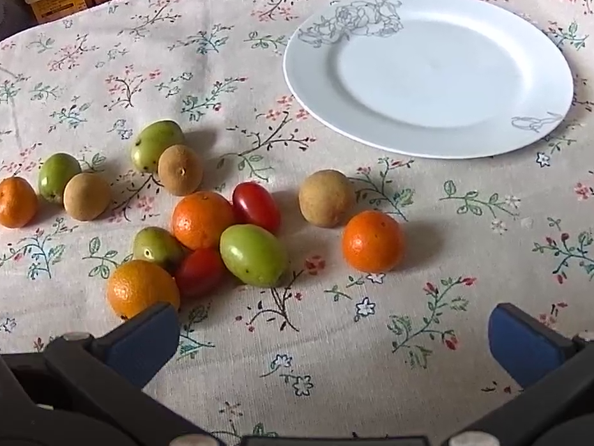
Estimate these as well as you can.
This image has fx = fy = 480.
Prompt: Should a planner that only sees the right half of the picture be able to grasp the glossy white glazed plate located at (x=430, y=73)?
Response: yes

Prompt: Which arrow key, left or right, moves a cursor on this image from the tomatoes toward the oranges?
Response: right

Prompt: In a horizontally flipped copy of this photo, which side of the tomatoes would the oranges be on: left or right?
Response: left

